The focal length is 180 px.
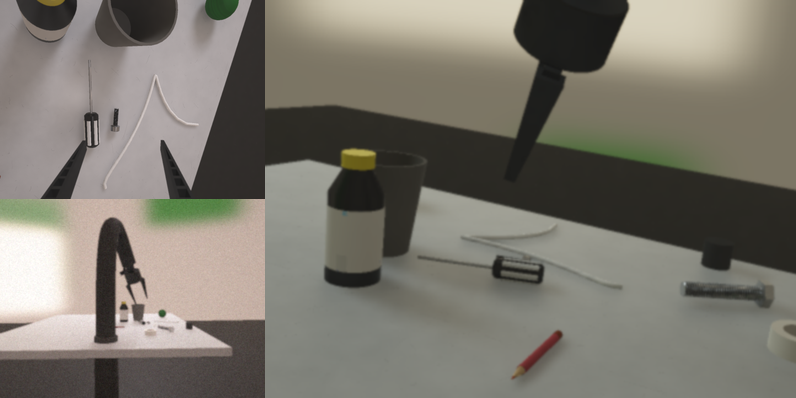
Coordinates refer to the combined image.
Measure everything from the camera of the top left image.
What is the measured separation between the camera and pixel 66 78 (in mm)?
266

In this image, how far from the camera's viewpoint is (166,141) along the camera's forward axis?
358 mm

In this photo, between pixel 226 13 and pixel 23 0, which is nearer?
pixel 23 0

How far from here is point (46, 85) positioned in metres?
0.255

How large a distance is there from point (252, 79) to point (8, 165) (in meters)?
1.671

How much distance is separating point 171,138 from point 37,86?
253 millimetres

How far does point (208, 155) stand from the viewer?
1.331m

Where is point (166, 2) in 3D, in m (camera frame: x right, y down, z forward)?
(0.042, -0.118, 0.222)

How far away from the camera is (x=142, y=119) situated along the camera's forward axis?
0.329 meters

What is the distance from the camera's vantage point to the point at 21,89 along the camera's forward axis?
0.243 meters

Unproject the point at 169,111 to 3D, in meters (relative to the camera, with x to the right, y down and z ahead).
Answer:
(0.070, 0.023, 0.348)

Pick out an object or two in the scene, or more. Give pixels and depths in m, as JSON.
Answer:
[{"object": "ball", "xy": [220, 8], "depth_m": 0.323}, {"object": "bottle", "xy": [47, 18], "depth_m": 0.164}, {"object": "bolt", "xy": [115, 121], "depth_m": 0.295}, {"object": "screwdriver", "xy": [91, 120], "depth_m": 0.266}, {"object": "cup", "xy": [136, 22], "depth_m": 0.282}]

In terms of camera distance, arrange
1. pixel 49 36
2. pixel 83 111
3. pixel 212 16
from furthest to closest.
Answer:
pixel 212 16 > pixel 83 111 > pixel 49 36

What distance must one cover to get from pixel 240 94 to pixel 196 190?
2.602 ft

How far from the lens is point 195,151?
39.5cm

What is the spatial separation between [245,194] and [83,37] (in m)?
1.928

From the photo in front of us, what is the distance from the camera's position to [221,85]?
0.407 metres

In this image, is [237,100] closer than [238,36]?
No
